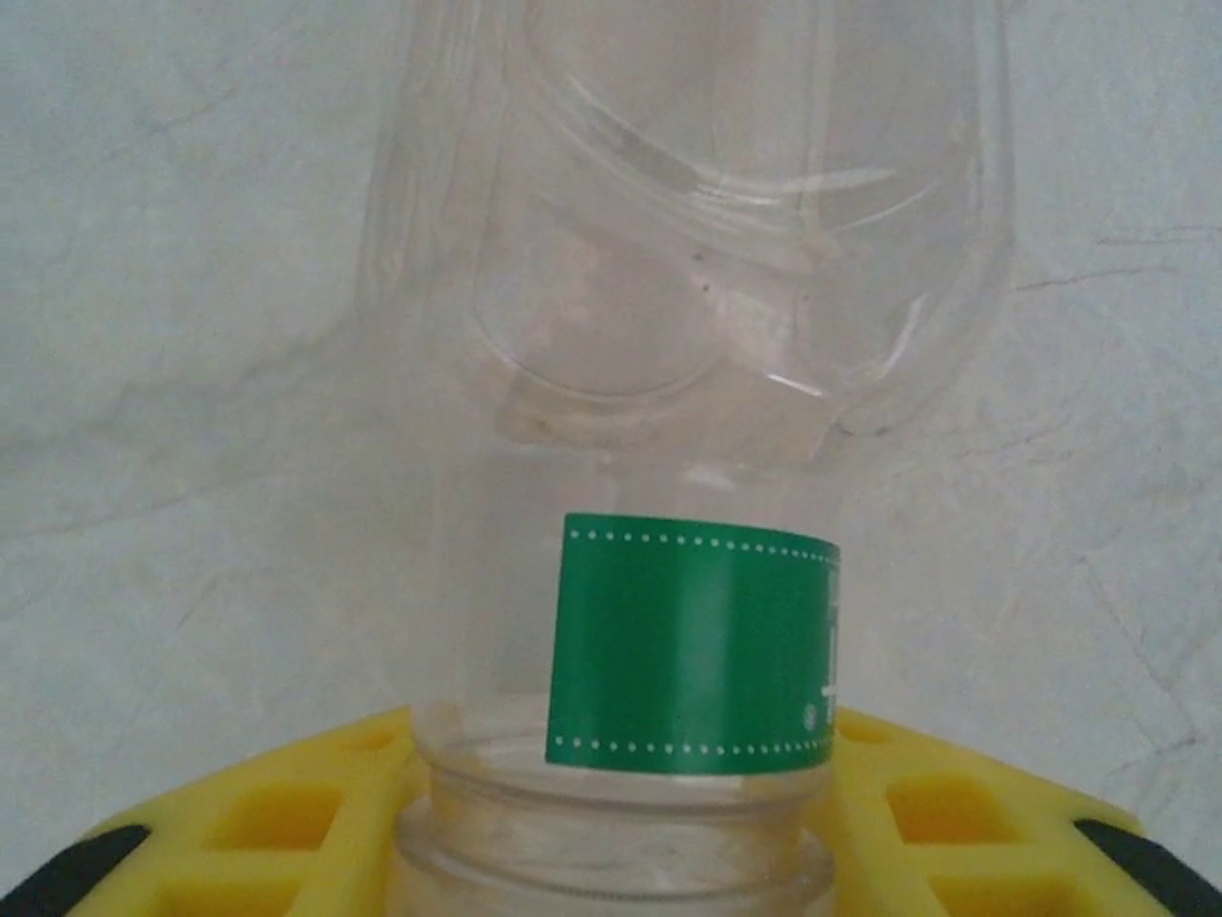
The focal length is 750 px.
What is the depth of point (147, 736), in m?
0.121
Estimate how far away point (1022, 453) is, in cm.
15.6
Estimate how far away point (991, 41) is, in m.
0.145
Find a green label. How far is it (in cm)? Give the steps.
Position in the image: (694, 625)
Edges: (687, 772), (704, 524)
Span in pixels = √((704 − 687)² + (772 − 524)²) = 249 px
Actual span ≈ 2.0 cm
Distance = focal length × actual span / span in pixels = 750 × 2.0 / 249 = 6.0 cm
